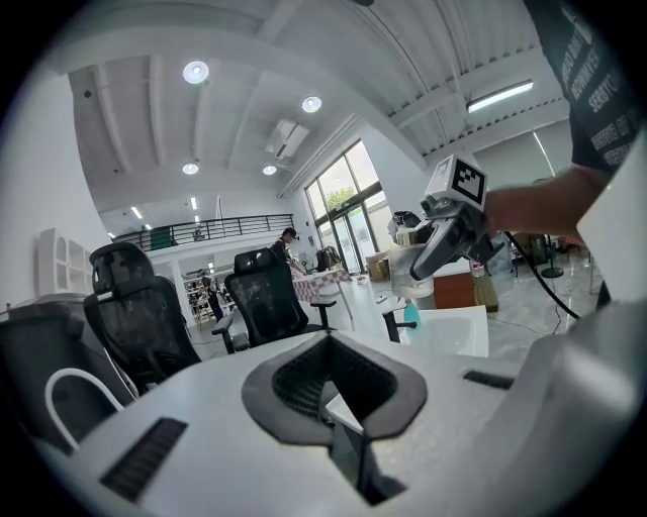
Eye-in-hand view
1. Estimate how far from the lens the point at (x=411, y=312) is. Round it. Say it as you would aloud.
sixty-seven centimetres
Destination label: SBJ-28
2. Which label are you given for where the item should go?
SBJ-28
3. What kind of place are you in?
A bright, high-ceilinged indoor workspace
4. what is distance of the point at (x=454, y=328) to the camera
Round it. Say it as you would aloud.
fifty-two centimetres
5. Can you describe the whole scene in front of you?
You are looking through a wide-angle lens at a large white room with a high beamed ceiling, round lights and tall windows. Black office chairs stand on the left and in the middle, and a person is by a table farther back. On the right, someone's arm reaches in beside a gripper that has a patterned cube on it.
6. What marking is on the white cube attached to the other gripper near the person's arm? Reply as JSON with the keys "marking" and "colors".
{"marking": "square fiducial-style pattern", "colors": ["black", "white"]}
